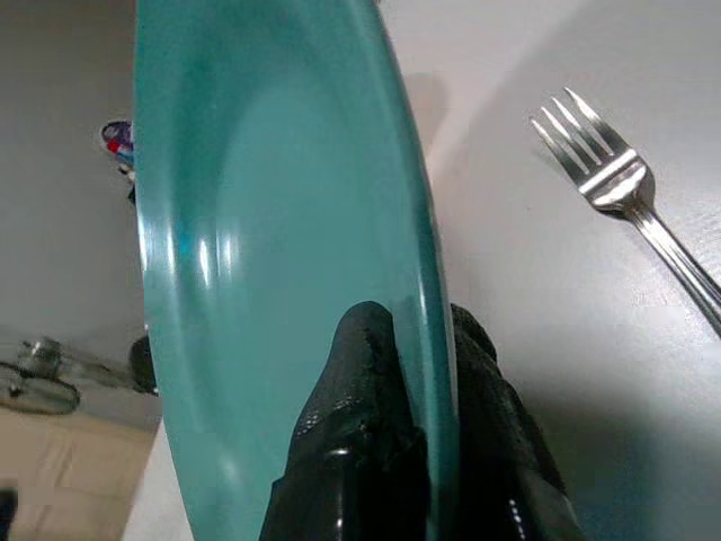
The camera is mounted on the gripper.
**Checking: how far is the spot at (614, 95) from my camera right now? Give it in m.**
0.182

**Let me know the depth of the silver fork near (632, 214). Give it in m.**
0.154

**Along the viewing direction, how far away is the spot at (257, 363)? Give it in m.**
0.184

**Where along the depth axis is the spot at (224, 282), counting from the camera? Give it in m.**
0.207

